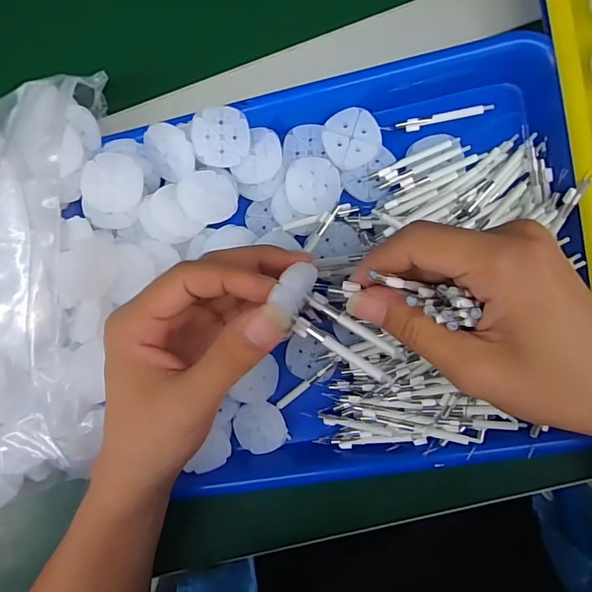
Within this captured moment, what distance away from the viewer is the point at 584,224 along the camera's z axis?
0.259 metres

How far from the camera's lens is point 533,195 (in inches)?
10.76

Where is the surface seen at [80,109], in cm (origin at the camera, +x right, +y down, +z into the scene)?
(-13.6, -11.8, 28.0)

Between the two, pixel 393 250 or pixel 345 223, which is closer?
pixel 393 250

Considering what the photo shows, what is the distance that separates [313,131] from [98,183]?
0.140 metres

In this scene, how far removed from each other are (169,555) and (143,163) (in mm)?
279

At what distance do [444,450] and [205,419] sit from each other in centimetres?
15.5

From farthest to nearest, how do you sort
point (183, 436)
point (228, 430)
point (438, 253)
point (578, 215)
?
point (228, 430) > point (578, 215) > point (183, 436) > point (438, 253)

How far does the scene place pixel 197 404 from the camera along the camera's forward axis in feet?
0.634

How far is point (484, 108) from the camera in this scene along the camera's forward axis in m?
0.281

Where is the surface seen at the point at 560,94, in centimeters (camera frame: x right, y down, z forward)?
(15.1, -11.5, 25.4)

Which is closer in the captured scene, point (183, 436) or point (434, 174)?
point (183, 436)

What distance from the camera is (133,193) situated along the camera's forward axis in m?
0.276

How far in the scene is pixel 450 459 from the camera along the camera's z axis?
0.271m

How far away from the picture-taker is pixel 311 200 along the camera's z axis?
287mm

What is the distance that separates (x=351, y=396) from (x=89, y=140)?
23.7 centimetres

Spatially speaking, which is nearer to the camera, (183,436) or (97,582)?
(183,436)

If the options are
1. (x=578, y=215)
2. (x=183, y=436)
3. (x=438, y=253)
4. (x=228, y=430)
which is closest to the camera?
(x=438, y=253)

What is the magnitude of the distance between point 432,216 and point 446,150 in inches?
1.80

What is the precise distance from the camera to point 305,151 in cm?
29.5

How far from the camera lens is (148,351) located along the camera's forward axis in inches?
8.00

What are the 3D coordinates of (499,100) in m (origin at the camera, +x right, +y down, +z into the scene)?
(0.130, -0.125, 0.285)

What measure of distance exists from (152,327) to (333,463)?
0.163 meters
